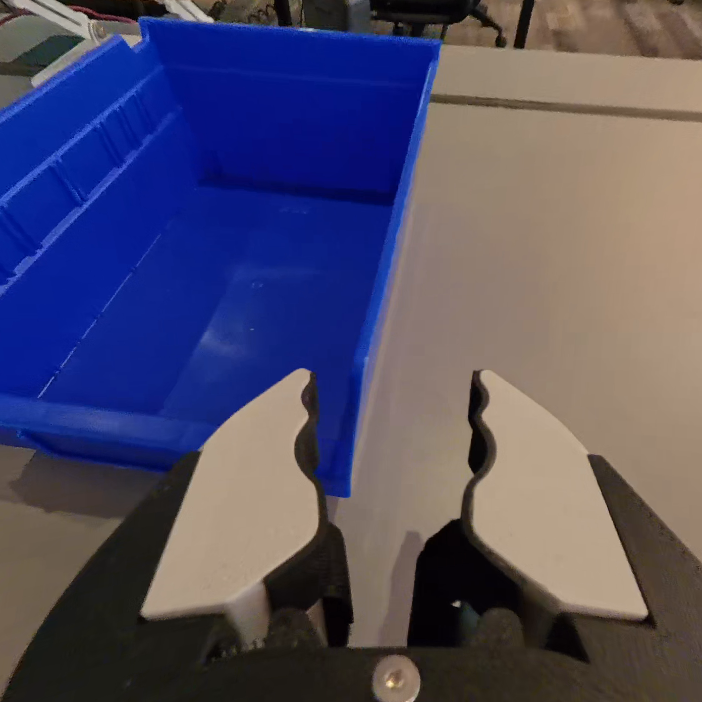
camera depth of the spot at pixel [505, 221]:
338 mm
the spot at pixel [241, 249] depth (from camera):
329 mm
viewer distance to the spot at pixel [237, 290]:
301 mm
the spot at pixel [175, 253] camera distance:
331 mm
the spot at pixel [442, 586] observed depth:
167 mm
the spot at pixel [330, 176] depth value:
377 mm
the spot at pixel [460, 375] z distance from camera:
243 mm
